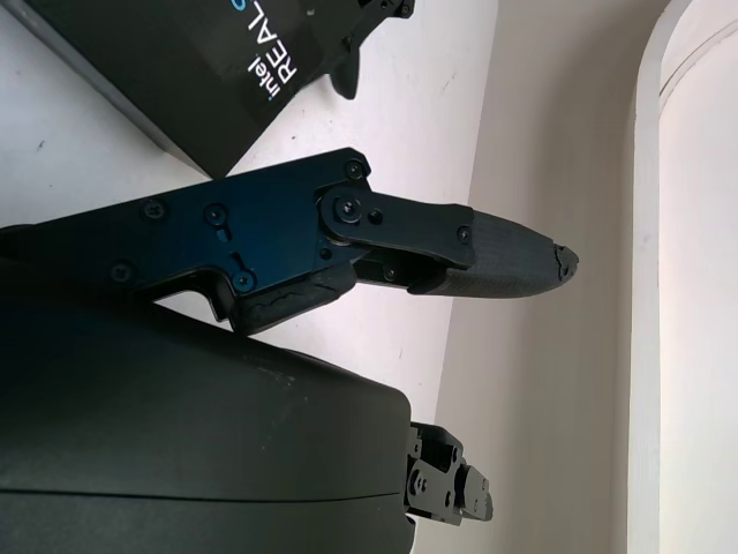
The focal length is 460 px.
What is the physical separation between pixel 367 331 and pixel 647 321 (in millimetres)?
496

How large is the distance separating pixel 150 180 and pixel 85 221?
5.00 inches

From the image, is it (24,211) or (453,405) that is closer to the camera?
(24,211)

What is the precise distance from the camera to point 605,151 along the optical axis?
0.93m

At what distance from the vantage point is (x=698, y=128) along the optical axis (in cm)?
83.8

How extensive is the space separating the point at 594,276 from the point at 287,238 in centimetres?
86.3

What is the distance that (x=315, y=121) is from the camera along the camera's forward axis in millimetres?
294

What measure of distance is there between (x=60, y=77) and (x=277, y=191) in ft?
0.39

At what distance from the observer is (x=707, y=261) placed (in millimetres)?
766

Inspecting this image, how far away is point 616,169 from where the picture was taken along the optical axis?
906mm

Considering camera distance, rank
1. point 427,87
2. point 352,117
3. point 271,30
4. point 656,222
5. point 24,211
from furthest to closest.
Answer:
point 656,222, point 427,87, point 352,117, point 271,30, point 24,211

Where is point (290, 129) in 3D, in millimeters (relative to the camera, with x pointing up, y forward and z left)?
(88, 268, 53)

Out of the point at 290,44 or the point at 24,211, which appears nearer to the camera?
the point at 24,211

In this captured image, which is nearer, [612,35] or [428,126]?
[428,126]

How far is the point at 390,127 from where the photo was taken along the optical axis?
413mm

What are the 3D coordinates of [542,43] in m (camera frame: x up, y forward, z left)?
(0.529, 1.014, -0.369)

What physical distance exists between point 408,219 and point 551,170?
98.1 cm

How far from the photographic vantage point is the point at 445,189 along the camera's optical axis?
23.89 inches

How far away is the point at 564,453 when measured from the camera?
0.73 m

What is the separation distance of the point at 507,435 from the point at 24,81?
75.8 centimetres

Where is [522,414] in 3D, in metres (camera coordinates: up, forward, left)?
(-0.229, 0.755, -0.241)

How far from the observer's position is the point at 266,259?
7.8 cm

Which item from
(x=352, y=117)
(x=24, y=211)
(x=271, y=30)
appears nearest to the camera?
(x=24, y=211)
